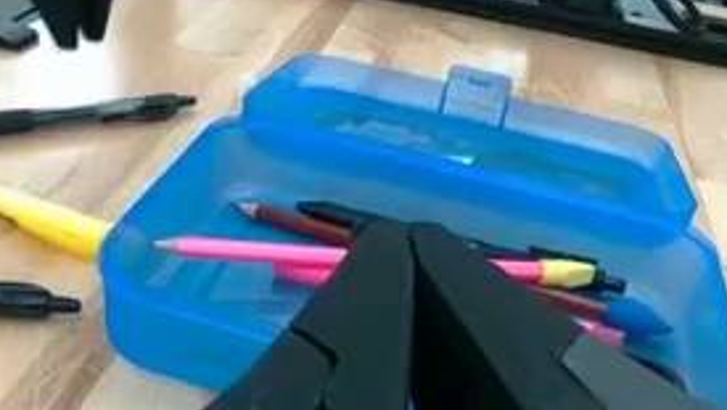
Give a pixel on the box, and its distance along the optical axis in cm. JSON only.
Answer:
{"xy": [448, 199], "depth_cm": 39.8}

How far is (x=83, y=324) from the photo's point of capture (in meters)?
0.316

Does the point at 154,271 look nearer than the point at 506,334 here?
No

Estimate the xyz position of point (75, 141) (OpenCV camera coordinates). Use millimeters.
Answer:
(-145, -32, 425)

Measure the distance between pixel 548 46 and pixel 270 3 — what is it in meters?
0.216

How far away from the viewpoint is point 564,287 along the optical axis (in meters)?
0.355

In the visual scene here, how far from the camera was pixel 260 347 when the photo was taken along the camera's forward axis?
0.278 meters

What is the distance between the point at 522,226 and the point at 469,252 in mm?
305

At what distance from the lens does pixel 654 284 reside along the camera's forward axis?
378mm

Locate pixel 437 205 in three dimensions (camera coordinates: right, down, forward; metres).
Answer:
(0.033, -0.001, 0.398)

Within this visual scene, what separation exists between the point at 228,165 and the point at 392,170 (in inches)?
2.95

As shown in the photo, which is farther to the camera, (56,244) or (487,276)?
(56,244)

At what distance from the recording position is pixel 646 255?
387mm

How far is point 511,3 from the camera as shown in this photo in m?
0.686

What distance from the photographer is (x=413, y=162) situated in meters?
0.396

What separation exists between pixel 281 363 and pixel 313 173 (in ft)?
1.098

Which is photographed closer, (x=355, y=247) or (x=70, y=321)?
(x=355, y=247)

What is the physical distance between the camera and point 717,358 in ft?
1.111
